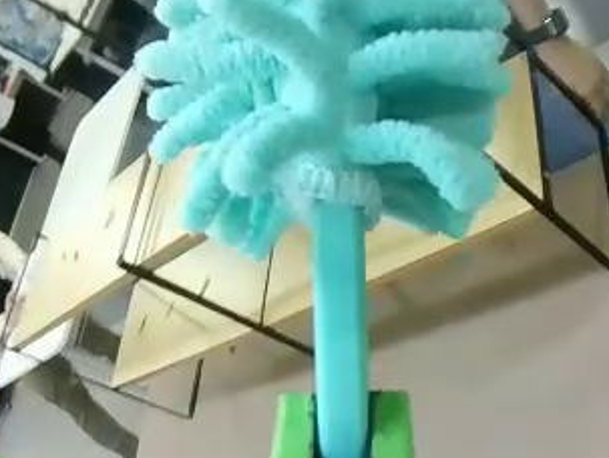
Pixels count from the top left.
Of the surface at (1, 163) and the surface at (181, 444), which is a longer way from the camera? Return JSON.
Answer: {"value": "surface at (1, 163)"}
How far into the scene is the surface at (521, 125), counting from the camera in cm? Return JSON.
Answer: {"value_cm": 66.8}
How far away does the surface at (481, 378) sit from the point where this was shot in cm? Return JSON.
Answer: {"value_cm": 78.3}
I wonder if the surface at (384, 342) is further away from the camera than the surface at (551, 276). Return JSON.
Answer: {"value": true}
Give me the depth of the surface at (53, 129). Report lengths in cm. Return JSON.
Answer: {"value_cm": 677.1}
